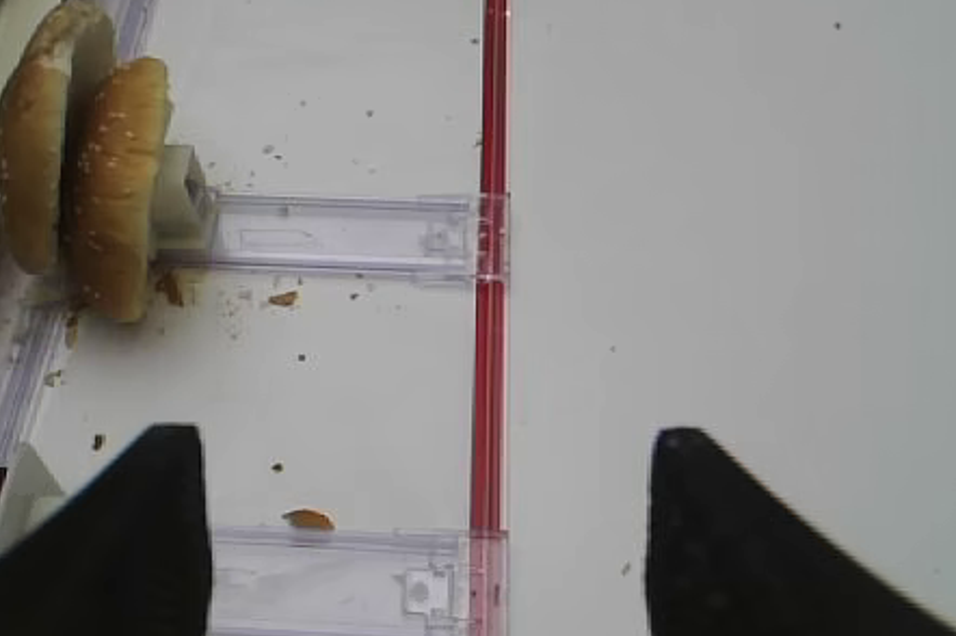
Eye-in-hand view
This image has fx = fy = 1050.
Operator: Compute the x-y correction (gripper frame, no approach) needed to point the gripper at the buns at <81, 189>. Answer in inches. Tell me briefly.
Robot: Move the gripper 4.3 in left and 1.6 in down.
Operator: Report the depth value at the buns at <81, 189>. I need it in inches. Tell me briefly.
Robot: About 13.2 in from the camera.
